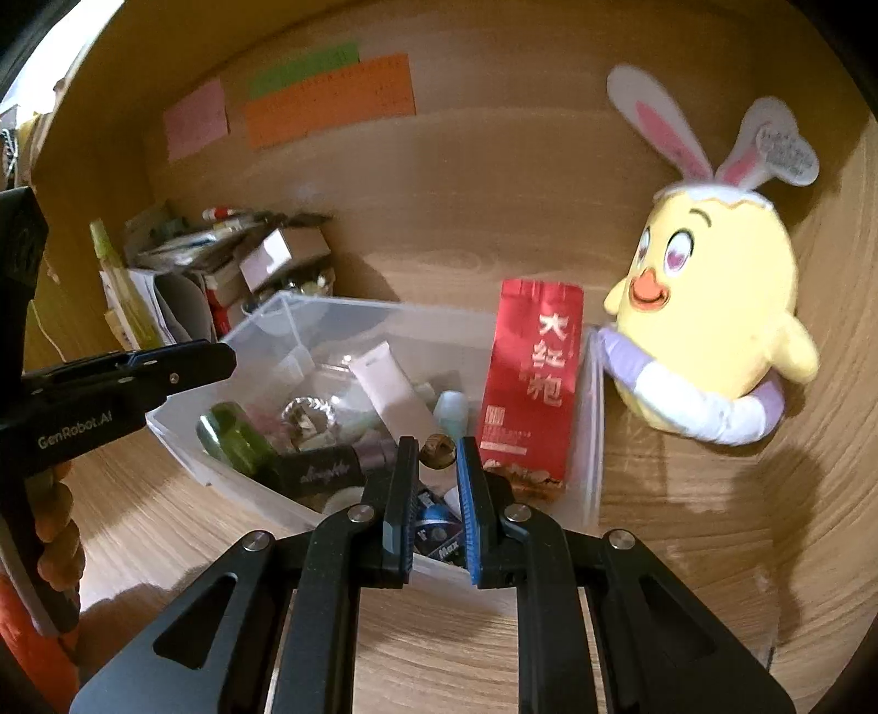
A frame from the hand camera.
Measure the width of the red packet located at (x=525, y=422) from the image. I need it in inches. 2 in
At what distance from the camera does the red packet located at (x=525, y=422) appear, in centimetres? 19 cm
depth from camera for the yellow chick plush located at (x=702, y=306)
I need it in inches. 6 in
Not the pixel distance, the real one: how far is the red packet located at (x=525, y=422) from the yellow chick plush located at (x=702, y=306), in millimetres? 123 mm
